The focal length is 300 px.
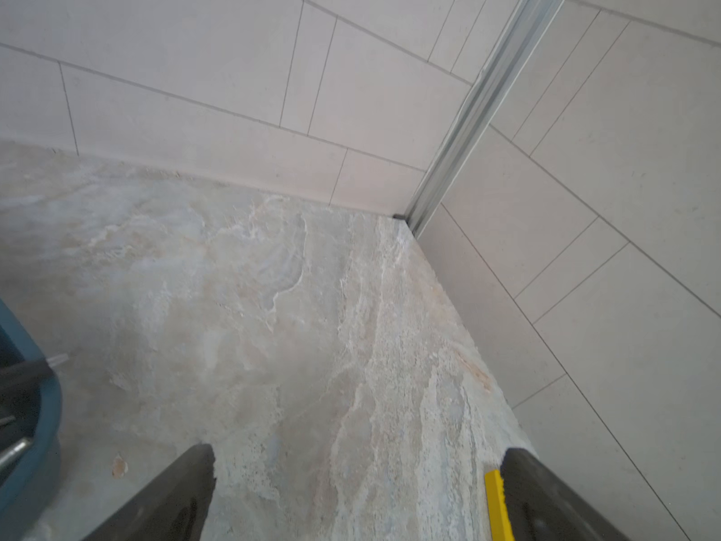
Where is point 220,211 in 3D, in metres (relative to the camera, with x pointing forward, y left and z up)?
(0.359, 0.166, 0.064)

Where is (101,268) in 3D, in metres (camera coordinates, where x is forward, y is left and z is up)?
(0.249, 0.216, 0.001)

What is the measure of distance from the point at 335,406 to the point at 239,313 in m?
0.114

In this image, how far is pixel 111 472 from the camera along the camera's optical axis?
16.4 centimetres

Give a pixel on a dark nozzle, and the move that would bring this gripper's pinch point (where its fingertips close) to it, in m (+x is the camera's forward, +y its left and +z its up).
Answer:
[21, 373], offset (0.033, 0.145, 0.014)

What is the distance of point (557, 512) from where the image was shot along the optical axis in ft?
0.223

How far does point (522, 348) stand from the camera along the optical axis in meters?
0.361

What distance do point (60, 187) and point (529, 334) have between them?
0.516 metres

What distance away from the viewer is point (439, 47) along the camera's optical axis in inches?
15.17

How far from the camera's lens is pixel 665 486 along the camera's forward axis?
24.6 cm

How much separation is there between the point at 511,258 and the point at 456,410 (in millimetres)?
201

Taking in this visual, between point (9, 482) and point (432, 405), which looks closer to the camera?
point (9, 482)

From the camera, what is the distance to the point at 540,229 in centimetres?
36.4

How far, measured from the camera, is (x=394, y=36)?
1.217 ft

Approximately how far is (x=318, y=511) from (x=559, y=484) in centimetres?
16.9

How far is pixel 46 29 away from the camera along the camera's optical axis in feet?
0.940

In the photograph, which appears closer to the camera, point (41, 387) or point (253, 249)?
point (41, 387)

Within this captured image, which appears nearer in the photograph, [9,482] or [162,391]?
[9,482]
